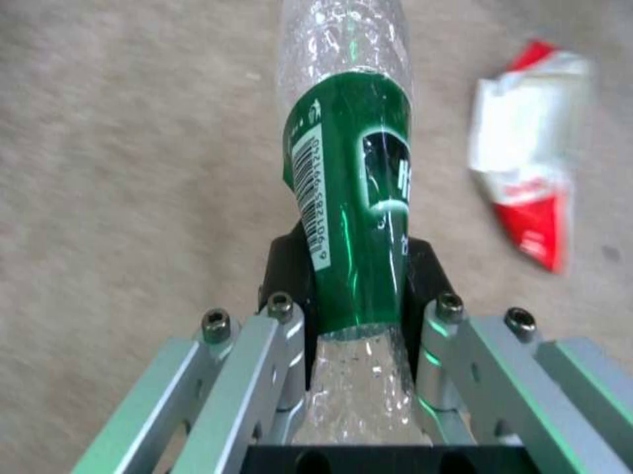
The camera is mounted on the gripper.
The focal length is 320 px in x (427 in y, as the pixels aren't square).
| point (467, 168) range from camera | 0.287 m |
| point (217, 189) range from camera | 0.195 m |
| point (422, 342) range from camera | 0.093 m |
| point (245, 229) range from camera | 0.198 m |
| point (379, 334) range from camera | 0.099 m |
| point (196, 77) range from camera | 0.202 m |
